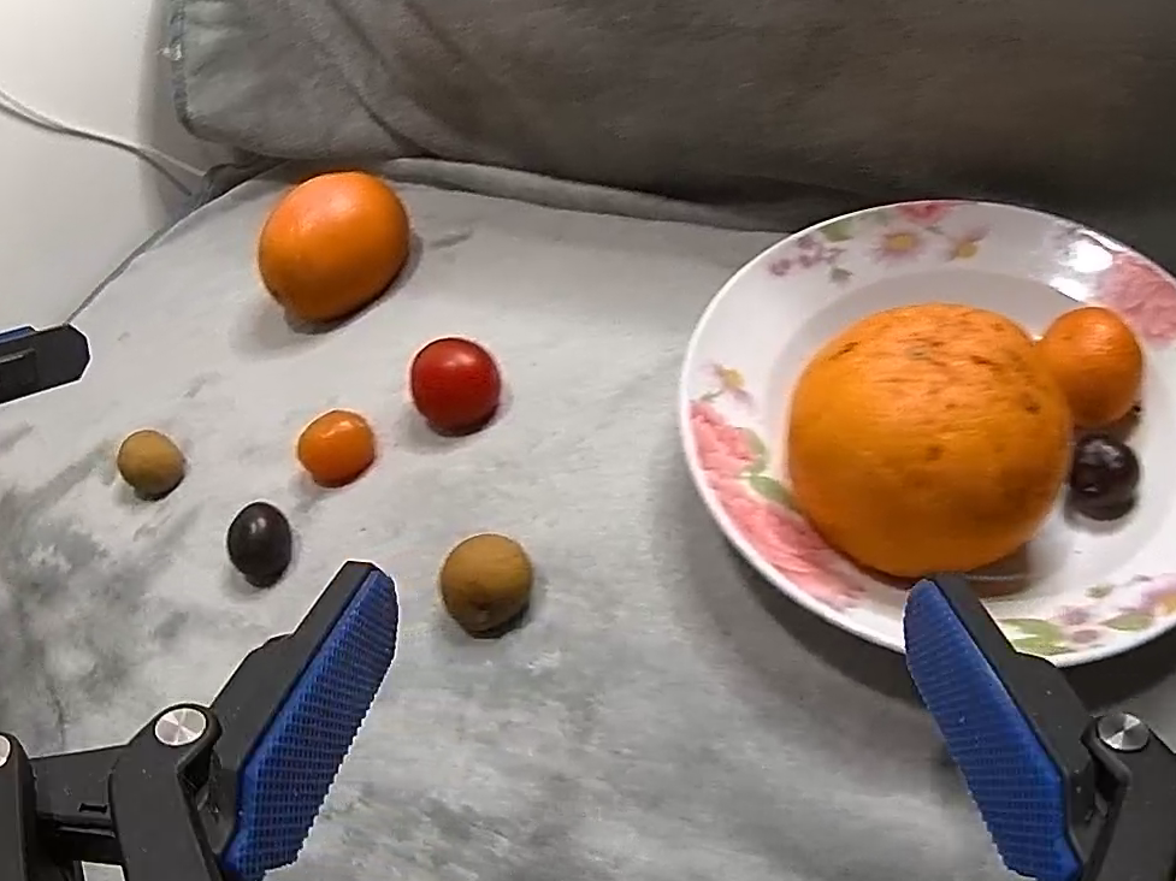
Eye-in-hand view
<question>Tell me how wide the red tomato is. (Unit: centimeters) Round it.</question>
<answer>roughly 3 centimetres</answer>
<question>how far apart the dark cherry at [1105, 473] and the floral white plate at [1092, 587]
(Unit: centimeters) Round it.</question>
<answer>roughly 4 centimetres</answer>
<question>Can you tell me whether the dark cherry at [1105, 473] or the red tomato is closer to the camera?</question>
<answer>the dark cherry</answer>
